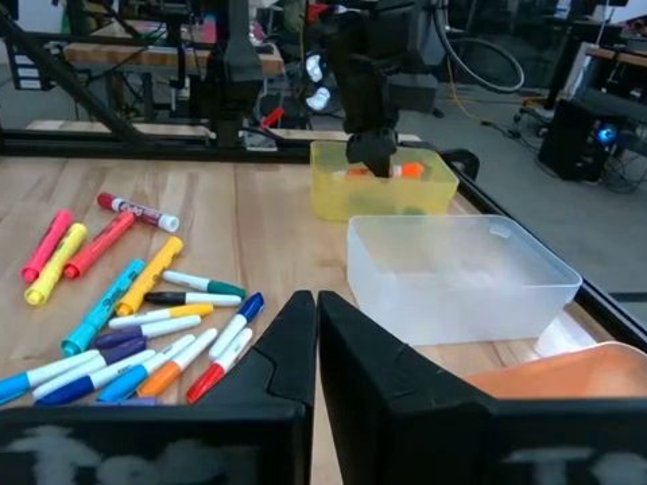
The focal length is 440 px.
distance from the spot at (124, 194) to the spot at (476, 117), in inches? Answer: 183.6 in
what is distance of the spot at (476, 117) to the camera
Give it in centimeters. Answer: 467.6 cm
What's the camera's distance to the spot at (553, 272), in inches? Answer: 16.8 in
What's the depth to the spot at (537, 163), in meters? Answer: 3.619 m
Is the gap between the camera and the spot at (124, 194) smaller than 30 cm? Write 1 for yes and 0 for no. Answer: 0
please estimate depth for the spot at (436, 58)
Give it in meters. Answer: 0.462 m
